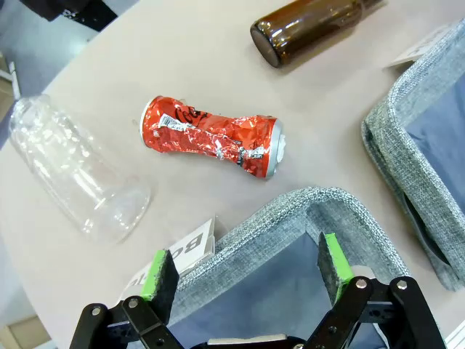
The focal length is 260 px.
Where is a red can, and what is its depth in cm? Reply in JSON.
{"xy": [251, 142], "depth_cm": 20.5}
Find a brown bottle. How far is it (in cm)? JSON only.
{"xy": [301, 25], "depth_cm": 21.1}
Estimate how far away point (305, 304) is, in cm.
22.8
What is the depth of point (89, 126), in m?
0.291
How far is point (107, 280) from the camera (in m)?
0.268
